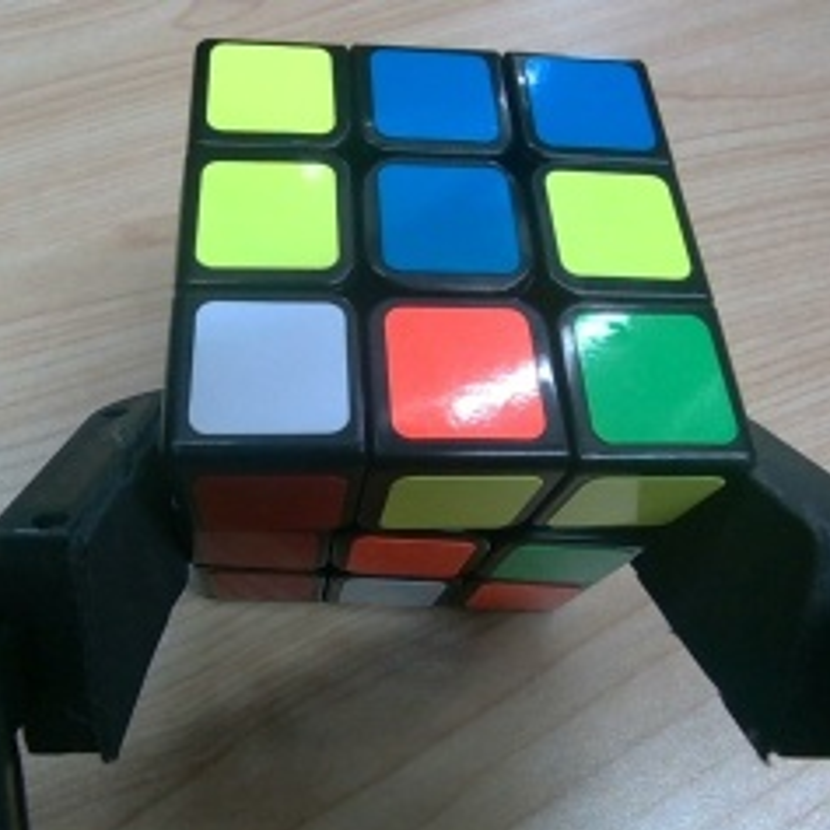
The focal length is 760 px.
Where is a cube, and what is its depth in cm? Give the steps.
Pixel: (443, 264)
Endpoints: (172, 318), (721, 336)
Size in the image = sqrt((721 - 172)^2 + (336 - 318)^2) = 549 px
Physical size ≈ 5.4 cm
Depth = focal length * physical size / size in the image = 760 * 5.4 / 549 = 7.5 cm
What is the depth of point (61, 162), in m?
0.153
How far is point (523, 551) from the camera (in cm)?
8.5
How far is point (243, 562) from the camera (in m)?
0.088
